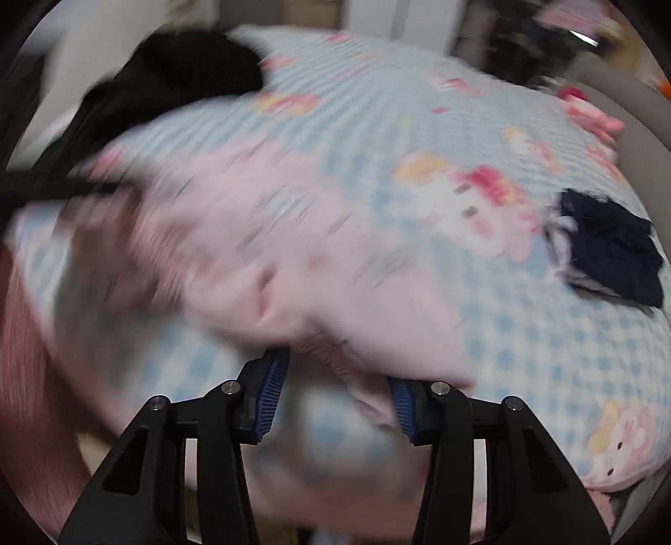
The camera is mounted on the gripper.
[request] Estimate the true distance between the spot at pixel [428, 159] and the spot at pixel [490, 400].
Options: 191mm | 281mm | 414mm
[reply] 281mm
[request] Which sits in front relative to the camera, the spot at pixel [243, 81] or the spot at pixel [357, 465]?
Options: the spot at pixel [357, 465] | the spot at pixel [243, 81]
[reply] the spot at pixel [357, 465]
[request] Which is closer: the spot at pixel [490, 400], the spot at pixel [428, 159]?
Options: the spot at pixel [490, 400] | the spot at pixel [428, 159]
[reply] the spot at pixel [490, 400]
[request] Between the spot at pixel [474, 308] and the spot at pixel [181, 416], what's closest to the camera?
Options: the spot at pixel [474, 308] | the spot at pixel [181, 416]
[reply] the spot at pixel [181, 416]
[request] Estimate the camera's range to the spot at pixel [472, 144].
Options: 200mm | 352mm
[reply] 352mm
